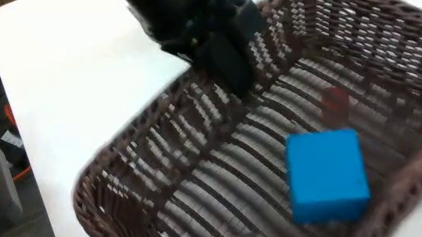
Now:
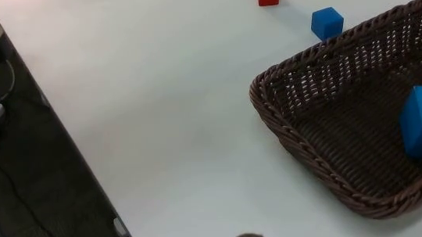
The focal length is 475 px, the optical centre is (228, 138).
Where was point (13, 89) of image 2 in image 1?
hidden
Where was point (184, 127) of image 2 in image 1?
out of view
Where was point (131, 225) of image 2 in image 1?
out of view
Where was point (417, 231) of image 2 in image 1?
out of view
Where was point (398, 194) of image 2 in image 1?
out of view
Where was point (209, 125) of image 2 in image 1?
out of view
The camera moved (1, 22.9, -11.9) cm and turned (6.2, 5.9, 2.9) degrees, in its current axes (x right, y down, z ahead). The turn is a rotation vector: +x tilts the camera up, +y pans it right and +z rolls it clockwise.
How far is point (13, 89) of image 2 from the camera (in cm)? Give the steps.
Same point in image 1: hidden, so can't triangulate
Estimated depth ~ 174.9 cm
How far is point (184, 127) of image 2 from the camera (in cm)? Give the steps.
Same point in image 1: out of view, so can't triangulate
Estimated depth ~ 52.6 cm
